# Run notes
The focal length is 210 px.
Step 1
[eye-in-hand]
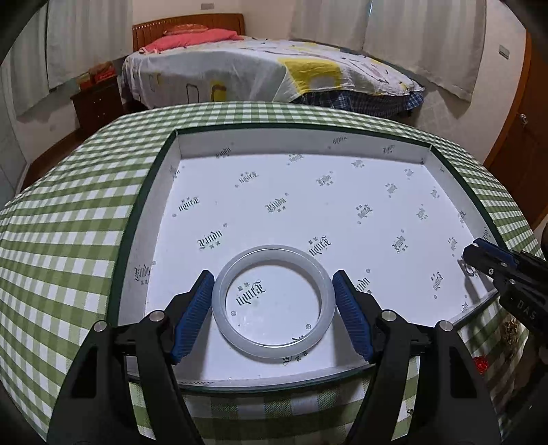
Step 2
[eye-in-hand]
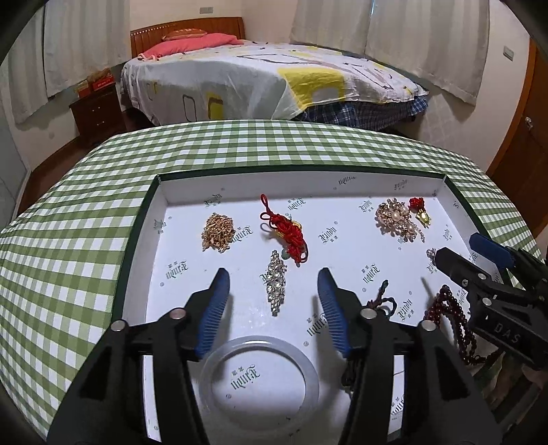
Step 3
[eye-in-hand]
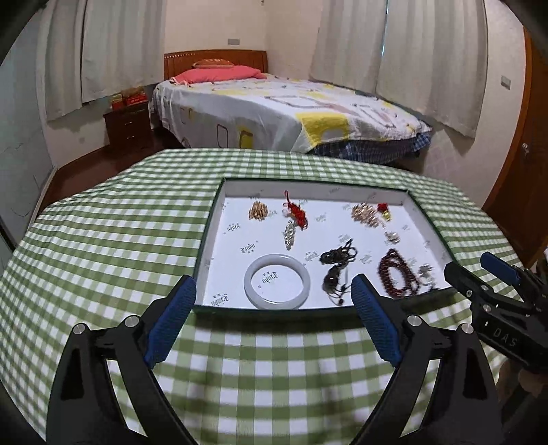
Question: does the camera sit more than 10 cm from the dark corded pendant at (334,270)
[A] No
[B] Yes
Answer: B

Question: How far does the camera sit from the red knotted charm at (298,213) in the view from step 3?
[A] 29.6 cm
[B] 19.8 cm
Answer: A

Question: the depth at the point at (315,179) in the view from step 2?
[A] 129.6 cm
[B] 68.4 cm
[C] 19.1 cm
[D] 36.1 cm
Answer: C

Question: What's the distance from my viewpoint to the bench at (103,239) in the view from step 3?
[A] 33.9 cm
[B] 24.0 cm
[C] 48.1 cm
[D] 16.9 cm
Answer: B

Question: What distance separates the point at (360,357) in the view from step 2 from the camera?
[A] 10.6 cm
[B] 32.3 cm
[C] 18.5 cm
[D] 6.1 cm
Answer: D

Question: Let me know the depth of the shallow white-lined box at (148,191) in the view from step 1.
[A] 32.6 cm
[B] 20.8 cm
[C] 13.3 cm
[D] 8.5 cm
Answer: C

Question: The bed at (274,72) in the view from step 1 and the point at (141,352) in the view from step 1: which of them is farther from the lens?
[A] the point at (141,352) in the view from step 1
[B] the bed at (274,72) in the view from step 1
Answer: B

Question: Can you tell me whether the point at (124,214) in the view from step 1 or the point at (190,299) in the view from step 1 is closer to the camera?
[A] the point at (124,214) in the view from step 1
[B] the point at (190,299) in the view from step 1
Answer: B

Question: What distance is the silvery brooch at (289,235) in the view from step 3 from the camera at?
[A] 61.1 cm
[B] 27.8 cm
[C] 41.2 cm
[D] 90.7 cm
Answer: B

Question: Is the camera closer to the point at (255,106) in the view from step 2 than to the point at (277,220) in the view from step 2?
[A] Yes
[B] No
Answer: B

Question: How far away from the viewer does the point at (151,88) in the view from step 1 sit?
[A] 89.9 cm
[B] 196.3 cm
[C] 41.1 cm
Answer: A

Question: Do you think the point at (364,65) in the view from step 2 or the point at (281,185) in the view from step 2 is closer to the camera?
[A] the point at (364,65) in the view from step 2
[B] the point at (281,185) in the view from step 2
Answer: B

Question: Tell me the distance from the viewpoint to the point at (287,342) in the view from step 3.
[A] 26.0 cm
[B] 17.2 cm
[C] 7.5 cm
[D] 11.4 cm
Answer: B

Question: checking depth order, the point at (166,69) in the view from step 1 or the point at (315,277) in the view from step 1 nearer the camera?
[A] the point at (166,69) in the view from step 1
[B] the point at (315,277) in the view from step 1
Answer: B

